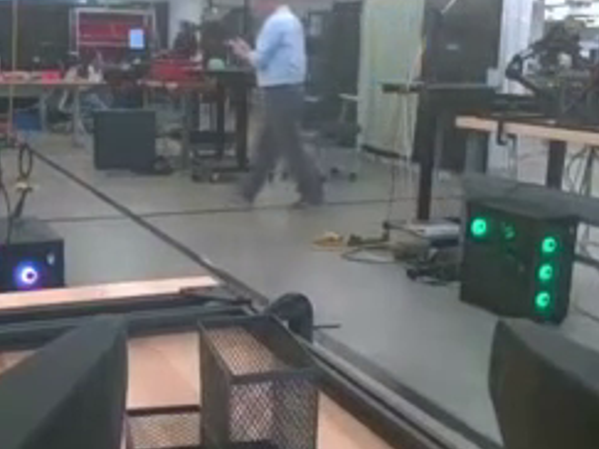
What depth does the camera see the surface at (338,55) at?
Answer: roughly 503 cm
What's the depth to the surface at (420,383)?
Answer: roughly 301 cm
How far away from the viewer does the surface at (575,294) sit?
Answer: roughly 382 cm
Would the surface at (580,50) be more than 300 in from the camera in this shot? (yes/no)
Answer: no
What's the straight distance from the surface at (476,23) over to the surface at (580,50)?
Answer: roughly 65 cm
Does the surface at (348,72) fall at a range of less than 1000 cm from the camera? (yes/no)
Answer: yes
